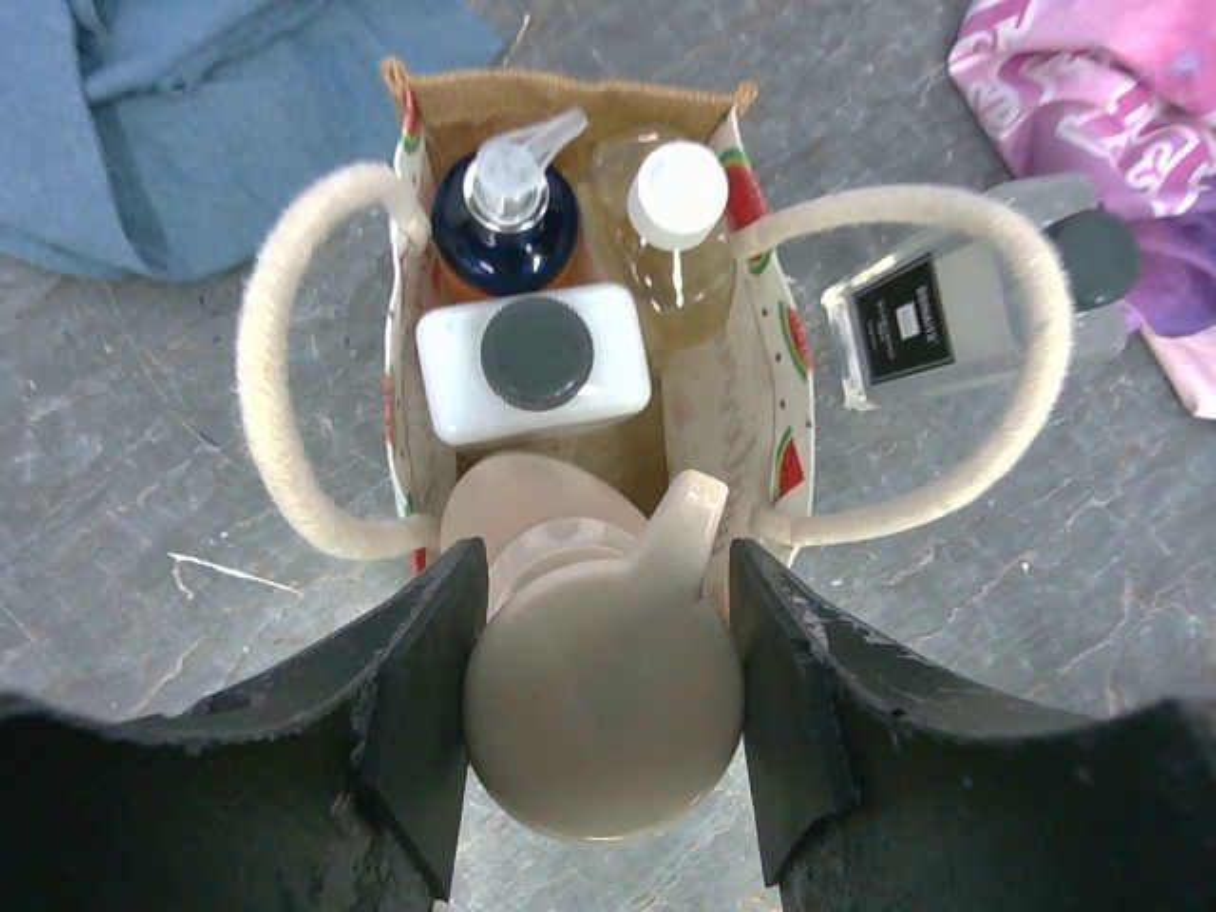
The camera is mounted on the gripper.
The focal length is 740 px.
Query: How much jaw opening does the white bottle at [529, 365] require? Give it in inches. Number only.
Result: 1.9
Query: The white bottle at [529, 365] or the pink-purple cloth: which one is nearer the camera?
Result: white bottle
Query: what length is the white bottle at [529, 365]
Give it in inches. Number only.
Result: 2.9
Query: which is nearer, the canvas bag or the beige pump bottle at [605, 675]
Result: beige pump bottle
